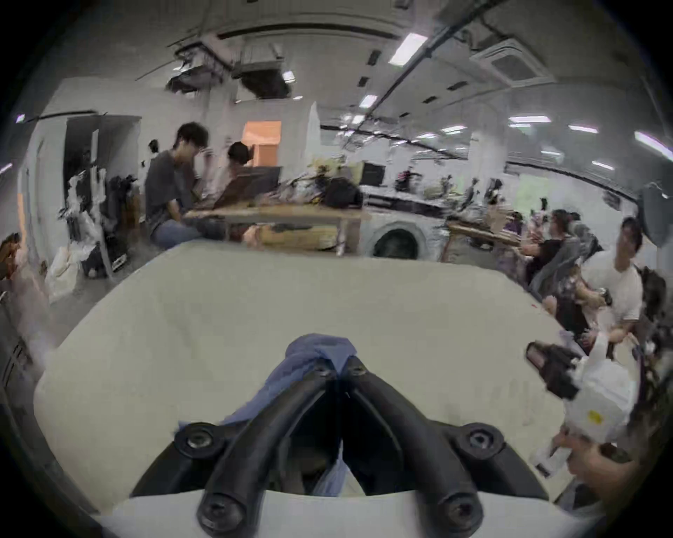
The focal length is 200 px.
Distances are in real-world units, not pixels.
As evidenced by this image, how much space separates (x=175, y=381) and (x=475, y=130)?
7.75 m

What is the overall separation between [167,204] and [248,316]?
1.12 m

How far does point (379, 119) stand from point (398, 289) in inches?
322.86

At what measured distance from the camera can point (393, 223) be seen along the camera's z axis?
3.961ft

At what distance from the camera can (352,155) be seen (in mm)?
6750

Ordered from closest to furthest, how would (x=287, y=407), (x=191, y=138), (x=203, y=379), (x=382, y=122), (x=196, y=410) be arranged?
(x=287, y=407), (x=196, y=410), (x=203, y=379), (x=191, y=138), (x=382, y=122)

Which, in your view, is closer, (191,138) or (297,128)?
(191,138)

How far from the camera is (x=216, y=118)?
3616 mm

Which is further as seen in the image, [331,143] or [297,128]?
[331,143]

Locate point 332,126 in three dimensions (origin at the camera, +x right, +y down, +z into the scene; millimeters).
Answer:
(-162, -5370, 6269)

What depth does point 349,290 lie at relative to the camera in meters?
0.69

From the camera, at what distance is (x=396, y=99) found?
569.6 centimetres

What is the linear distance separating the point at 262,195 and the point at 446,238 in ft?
4.30

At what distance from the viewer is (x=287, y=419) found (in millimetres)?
61

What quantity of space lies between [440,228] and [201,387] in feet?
4.80

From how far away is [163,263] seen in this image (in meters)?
0.65

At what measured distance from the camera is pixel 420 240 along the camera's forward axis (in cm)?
129.0

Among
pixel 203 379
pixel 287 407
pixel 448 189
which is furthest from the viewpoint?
pixel 448 189

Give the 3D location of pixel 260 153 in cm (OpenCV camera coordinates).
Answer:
(-219.0, -335.4, 488.8)

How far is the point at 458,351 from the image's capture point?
0.46 m

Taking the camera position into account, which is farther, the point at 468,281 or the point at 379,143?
the point at 379,143

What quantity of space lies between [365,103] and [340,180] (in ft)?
21.12

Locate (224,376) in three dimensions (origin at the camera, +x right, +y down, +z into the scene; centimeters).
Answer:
(-22.5, 21.4, 32.5)
